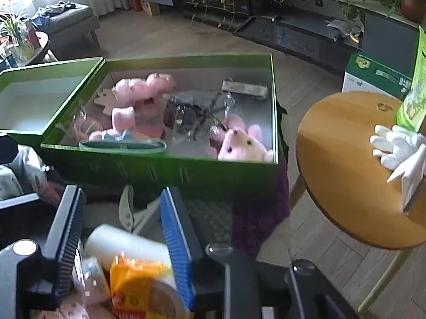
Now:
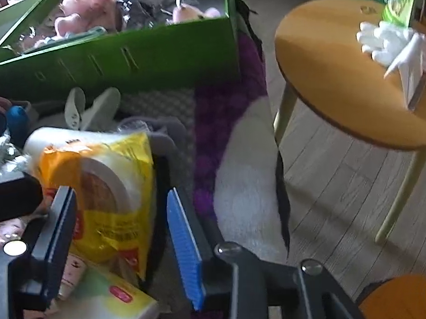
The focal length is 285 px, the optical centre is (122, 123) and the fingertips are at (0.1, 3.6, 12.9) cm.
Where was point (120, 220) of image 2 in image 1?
out of view
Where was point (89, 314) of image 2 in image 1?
out of view
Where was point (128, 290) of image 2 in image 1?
out of view
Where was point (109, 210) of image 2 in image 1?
[169, 316]
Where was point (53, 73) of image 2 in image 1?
[108, 167]
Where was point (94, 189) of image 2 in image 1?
[157, 300]
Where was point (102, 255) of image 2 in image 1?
out of view
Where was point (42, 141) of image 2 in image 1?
[105, 244]
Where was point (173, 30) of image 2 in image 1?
[229, 164]
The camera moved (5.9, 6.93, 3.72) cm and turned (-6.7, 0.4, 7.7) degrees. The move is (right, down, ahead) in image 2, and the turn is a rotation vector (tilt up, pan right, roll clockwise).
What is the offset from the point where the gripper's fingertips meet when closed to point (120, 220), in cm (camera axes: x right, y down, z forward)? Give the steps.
Match in image 1: out of view, so can't triangulate
Estimated depth ≈ 15.1 cm
Right of the camera ≈ -0.1 cm
Down from the camera ≈ 5.4 cm
Offset = (right, down, depth) − fingertips = (-0.1, 5.4, 15.1) − (0.1, 3.6, 12.9) = (-0.2, 1.8, 2.2) cm
Is that point where the fingertips would close? no
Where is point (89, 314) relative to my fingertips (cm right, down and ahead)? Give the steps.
Match in image 1: out of view, so can't triangulate
Estimated depth ≈ 13.1 cm
Right of the camera ≈ -1.9 cm
Down from the camera ≈ 10.6 cm
Offset = (right, down, depth) − fingertips = (-1.9, 10.6, 13.1) − (0.1, 3.6, 12.9) = (-2.0, 7.0, 0.2) cm
Is that point where the fingertips would close? no
